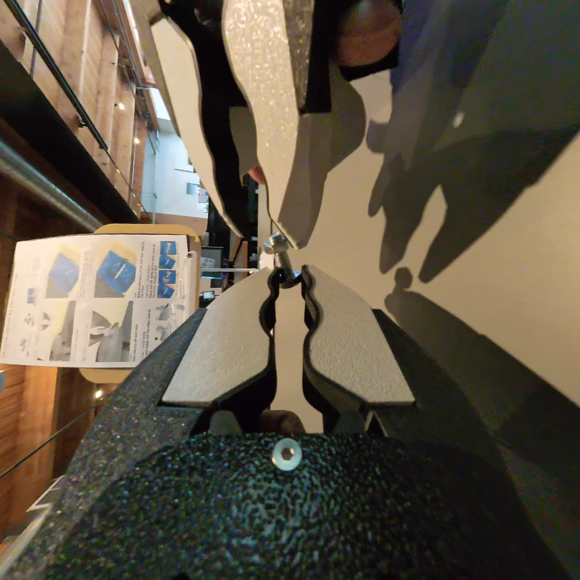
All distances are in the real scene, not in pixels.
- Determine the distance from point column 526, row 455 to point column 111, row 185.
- They're about 15.4 feet apart.
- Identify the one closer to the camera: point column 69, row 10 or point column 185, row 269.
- The nearer one is point column 185, row 269.
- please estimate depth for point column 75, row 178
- Estimated at 10.9 feet.
